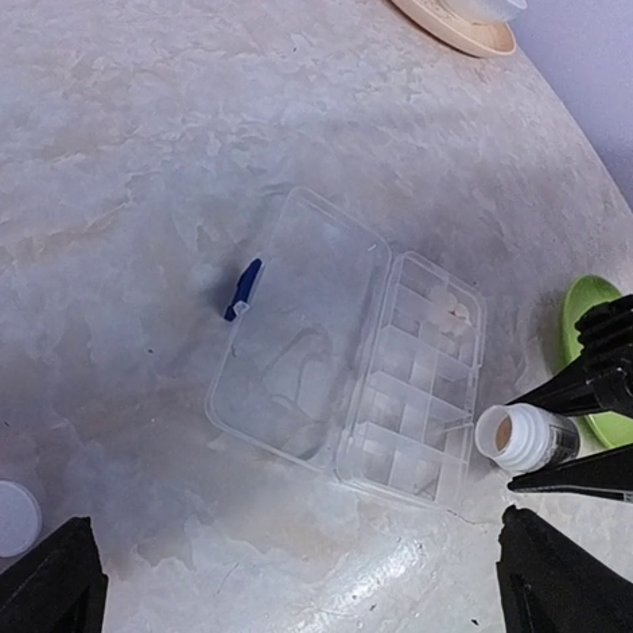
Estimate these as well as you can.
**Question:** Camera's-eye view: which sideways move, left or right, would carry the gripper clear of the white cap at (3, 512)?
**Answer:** Right.

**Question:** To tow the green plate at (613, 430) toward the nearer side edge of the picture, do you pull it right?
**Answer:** Yes.

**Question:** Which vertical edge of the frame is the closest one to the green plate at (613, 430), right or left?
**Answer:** Right.

